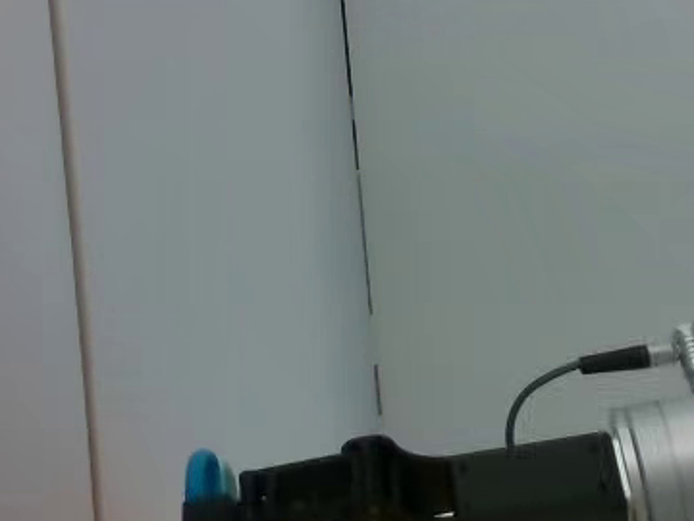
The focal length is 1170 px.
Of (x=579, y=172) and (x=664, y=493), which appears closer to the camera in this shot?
(x=664, y=493)

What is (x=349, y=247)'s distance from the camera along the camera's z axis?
3.191ft

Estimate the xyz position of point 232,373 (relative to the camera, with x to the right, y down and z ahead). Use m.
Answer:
(-0.076, 0.075, 0.776)

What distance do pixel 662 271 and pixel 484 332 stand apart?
0.150 m

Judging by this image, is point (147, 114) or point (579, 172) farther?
point (579, 172)

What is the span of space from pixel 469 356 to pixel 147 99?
0.376m

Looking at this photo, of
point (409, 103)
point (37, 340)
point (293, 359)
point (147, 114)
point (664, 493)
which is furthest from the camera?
point (409, 103)

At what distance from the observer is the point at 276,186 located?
0.861m

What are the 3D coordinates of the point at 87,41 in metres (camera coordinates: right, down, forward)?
(-0.147, -0.124, 0.668)

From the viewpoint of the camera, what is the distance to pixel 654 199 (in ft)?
2.935

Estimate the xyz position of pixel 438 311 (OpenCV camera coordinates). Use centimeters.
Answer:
(7.6, 4.3, 97.4)

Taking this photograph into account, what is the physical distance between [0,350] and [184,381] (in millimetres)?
160

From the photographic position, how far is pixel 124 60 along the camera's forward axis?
2.296ft

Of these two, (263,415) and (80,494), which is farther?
(263,415)

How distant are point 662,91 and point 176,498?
0.474 m

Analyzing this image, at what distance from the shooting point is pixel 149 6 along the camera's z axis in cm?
73.0

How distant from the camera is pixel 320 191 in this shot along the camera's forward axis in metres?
0.931

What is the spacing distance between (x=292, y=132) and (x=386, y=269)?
16.4 cm

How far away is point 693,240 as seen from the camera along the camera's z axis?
88.3 centimetres

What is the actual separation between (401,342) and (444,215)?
0.374 feet

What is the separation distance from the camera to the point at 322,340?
2.984 feet

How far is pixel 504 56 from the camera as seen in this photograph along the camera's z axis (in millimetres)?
947

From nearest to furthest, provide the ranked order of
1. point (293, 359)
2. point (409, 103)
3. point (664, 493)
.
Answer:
point (664, 493)
point (293, 359)
point (409, 103)
